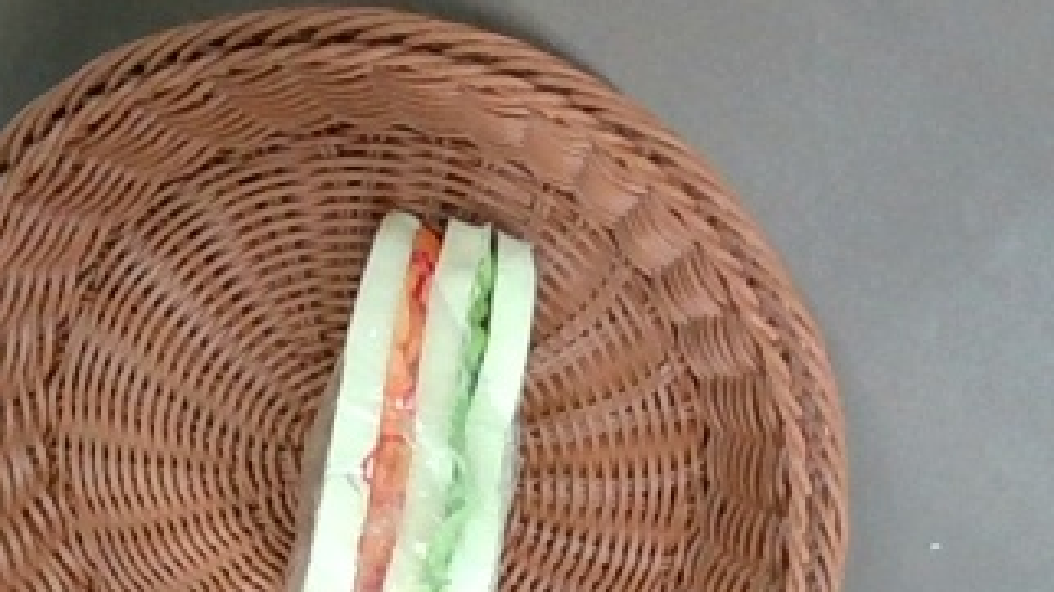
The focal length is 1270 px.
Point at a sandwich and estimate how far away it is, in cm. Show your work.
Position in the image: (400, 538)
Edges: (320, 479), (506, 513)
Size in the image = sqrt((506 - 320)^2 + (513 - 479)^2) = 189 px
Real size: about 5.0 cm
Depth = focal length * real size / size in the image = 1270 * 5.0 / 189 = 33.6 cm
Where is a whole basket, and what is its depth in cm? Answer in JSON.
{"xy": [119, 318], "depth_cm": 41.5}
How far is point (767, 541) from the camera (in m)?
0.378
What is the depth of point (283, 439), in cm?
41.6
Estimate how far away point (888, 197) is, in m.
0.393
